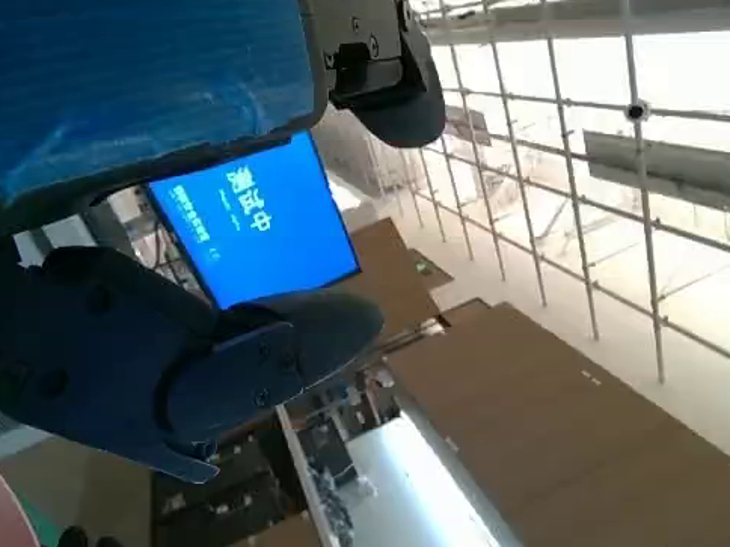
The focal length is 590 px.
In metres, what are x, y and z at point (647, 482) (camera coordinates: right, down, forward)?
(1.180, 0.878, 2.509)

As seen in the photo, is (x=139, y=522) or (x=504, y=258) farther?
(x=504, y=258)

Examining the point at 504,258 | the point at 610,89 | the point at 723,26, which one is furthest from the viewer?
the point at 504,258

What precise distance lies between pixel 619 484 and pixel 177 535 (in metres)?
2.114

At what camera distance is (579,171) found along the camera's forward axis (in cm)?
355.2

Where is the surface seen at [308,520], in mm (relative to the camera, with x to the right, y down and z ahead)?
(-275, 1199, 2816)

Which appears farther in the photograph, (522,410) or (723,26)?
(522,410)

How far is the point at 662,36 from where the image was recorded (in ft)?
8.687

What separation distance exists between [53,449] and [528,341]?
2597 millimetres

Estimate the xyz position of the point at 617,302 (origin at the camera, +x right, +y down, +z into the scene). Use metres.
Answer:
(1.523, 0.176, 3.663)

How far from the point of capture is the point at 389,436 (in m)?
3.511

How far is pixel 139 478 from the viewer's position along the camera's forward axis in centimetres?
323.0

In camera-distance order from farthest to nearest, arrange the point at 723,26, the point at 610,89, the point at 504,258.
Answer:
the point at 504,258 → the point at 610,89 → the point at 723,26

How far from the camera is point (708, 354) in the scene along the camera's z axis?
3184 mm

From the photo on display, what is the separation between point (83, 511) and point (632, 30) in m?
3.171

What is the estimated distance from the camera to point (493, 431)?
302.3cm

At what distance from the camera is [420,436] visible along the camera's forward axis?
11.201 feet

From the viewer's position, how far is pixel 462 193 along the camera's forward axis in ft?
16.143

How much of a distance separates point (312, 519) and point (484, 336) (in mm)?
1568

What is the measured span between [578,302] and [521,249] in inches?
23.28

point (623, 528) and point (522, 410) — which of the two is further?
point (522, 410)

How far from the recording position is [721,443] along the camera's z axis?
113.89 inches

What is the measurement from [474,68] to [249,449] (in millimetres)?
2924
